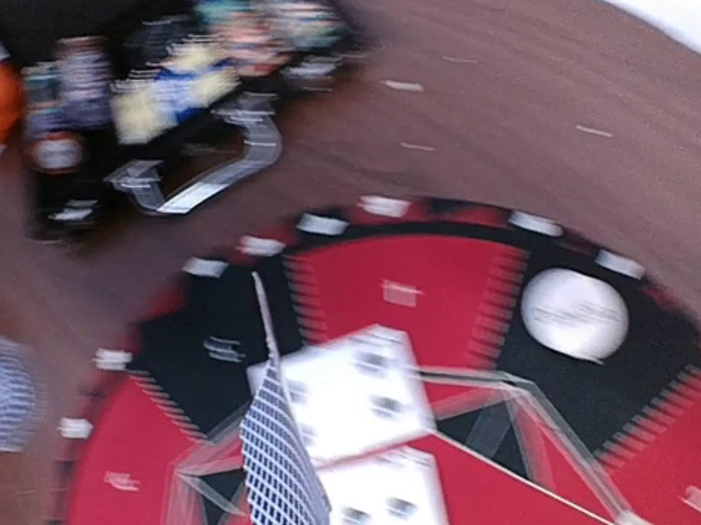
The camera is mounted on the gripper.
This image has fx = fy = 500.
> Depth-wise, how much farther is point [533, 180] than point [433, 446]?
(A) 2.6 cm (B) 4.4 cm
(B)
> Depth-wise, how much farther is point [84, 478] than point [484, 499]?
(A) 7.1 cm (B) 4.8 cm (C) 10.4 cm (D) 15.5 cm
(B)
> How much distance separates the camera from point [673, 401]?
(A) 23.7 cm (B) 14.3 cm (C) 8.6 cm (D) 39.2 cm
(A)
